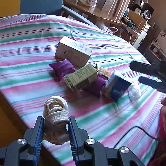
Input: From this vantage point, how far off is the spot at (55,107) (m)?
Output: 0.114
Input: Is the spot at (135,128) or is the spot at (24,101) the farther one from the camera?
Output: spot at (135,128)
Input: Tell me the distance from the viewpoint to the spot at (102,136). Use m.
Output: 0.223
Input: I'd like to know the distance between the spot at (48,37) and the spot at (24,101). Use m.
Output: 0.266
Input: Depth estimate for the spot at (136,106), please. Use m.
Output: 0.337
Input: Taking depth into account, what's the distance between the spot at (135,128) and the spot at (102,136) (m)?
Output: 0.118
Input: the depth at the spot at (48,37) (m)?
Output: 0.373
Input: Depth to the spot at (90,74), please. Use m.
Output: 0.248
